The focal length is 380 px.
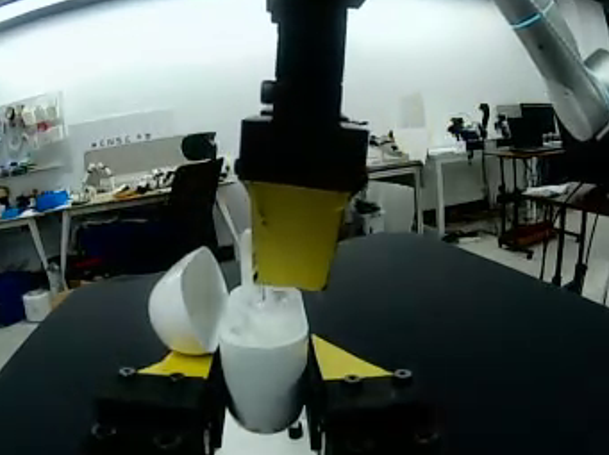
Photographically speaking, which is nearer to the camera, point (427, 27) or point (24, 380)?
point (24, 380)

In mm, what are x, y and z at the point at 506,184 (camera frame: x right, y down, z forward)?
(1884, -361, 3136)

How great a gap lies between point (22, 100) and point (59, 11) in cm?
88.8

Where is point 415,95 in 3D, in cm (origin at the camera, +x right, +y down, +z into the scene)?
(92.1, -105.8, 285.5)

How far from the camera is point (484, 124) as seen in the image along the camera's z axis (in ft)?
9.468

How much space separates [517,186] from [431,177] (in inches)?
30.28

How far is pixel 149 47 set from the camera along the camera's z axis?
2692 mm

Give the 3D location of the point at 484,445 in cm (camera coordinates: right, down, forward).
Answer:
(13.0, 15.6, 21.3)

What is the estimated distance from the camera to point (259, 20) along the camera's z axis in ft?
9.380

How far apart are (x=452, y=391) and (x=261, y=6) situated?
3313 mm

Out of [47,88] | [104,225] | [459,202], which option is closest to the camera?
[104,225]

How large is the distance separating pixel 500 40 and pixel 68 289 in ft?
15.409

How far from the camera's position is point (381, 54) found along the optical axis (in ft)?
10.137

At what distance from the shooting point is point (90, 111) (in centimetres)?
265.9

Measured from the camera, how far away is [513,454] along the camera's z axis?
0.195 metres

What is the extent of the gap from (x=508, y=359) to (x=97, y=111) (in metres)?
3.219

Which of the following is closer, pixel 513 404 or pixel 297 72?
pixel 297 72

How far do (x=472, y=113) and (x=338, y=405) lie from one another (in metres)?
3.578

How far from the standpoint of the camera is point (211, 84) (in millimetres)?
2858

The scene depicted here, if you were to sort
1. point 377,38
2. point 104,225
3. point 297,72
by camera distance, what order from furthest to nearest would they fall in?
point 377,38, point 104,225, point 297,72

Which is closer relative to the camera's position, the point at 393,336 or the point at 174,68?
the point at 393,336

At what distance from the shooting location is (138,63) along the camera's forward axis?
8.837 ft

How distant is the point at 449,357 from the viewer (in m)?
0.330
